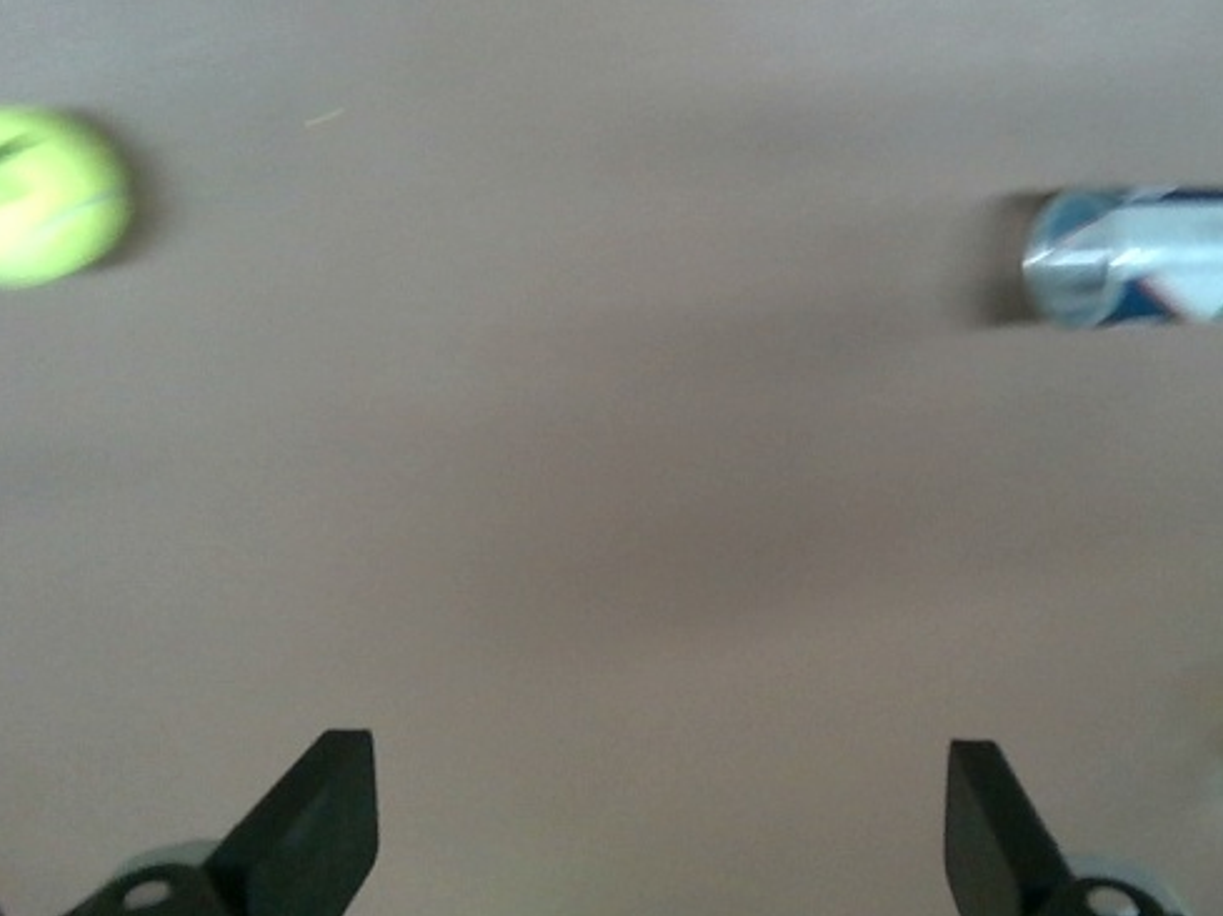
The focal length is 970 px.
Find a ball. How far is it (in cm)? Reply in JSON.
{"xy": [23, 201], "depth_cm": 37.1}
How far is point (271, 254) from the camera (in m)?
0.449
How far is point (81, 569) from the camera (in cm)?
47.1
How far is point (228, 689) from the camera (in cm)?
51.1
